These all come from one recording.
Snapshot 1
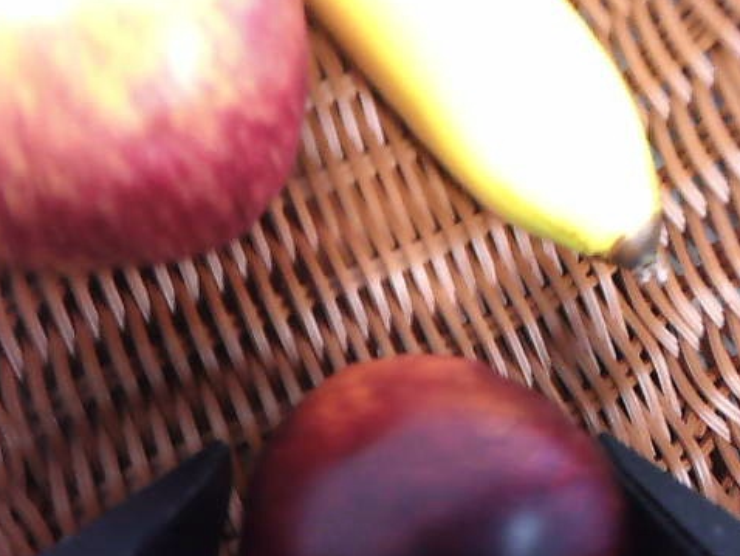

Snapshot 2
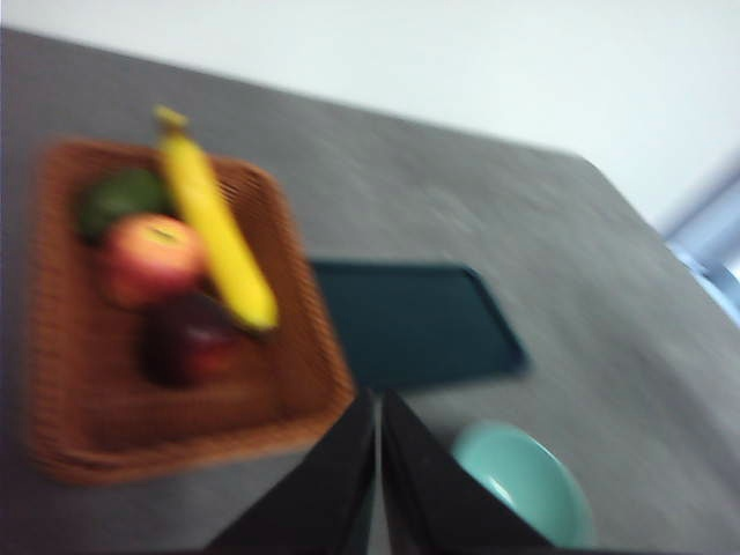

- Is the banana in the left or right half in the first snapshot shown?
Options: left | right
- right
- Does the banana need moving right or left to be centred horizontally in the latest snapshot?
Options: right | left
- right
